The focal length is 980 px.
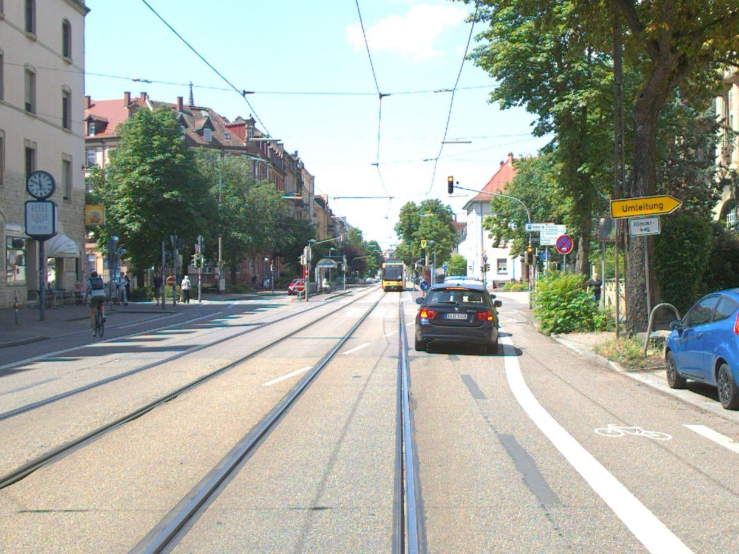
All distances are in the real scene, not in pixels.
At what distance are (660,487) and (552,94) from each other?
2245cm

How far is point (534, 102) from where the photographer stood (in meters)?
32.4

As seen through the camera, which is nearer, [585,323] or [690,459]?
[690,459]

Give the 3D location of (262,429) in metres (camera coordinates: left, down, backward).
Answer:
(1.07, 1.47, -10.00)

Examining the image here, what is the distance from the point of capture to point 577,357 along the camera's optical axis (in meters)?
20.2

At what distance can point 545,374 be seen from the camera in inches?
627

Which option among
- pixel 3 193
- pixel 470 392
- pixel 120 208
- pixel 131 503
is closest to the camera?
pixel 131 503

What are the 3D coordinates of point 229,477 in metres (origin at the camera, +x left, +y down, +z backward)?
(1.09, 1.50, -7.75)

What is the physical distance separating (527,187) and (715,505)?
65590 millimetres

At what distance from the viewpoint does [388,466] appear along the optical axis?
8018 millimetres

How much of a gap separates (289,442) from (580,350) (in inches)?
539

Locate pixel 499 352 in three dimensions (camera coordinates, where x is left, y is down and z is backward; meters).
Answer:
(-2.74, 1.53, -20.56)

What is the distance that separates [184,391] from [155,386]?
78 centimetres

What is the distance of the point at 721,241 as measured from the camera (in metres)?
34.6

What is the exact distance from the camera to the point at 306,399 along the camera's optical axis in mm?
12509

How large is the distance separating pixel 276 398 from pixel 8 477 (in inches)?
200

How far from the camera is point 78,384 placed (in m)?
14.8

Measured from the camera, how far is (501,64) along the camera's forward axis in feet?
99.7

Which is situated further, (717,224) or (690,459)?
(717,224)

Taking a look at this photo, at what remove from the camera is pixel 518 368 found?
17.1 meters

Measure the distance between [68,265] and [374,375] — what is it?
39.4 metres

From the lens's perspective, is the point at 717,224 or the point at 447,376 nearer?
the point at 447,376

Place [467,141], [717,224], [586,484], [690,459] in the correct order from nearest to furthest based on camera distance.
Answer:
1. [586,484]
2. [690,459]
3. [717,224]
4. [467,141]
